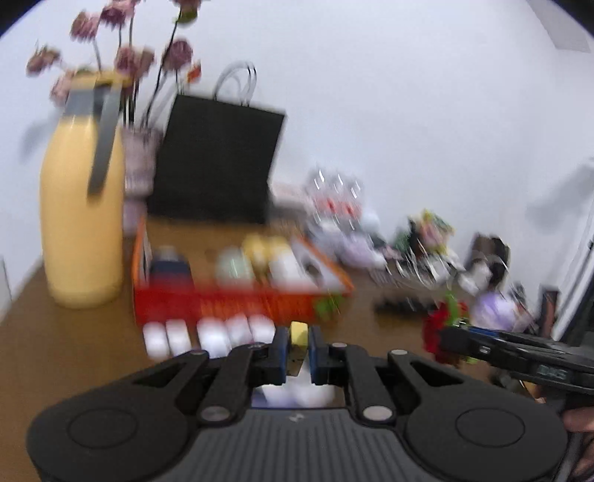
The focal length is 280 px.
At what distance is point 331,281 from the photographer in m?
0.474

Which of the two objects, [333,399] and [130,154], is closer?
[333,399]

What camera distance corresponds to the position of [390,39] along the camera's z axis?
1.886ft

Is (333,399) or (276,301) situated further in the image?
(276,301)

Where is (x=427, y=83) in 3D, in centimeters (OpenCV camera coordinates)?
(42.3, -60.6, 68.0)

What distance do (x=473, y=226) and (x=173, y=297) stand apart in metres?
1.253

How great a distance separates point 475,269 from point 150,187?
0.992 meters

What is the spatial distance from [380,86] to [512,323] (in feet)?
2.403

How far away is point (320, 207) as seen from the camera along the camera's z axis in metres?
0.732

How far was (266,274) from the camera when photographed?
0.531m

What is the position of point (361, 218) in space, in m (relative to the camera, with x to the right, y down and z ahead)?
(0.189, -0.147, 0.797)

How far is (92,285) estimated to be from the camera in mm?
307

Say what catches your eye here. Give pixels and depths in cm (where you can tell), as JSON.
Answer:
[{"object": "orange crate", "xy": [237, 301], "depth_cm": 34.7}, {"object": "worktop", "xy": [74, 345], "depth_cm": 23.8}, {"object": "small yellow block", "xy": [299, 333]}]

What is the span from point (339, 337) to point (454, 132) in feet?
2.886

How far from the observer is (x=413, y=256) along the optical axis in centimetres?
86.7

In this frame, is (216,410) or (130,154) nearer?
(216,410)

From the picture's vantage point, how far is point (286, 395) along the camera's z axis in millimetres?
258

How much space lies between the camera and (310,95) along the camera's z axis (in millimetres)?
613
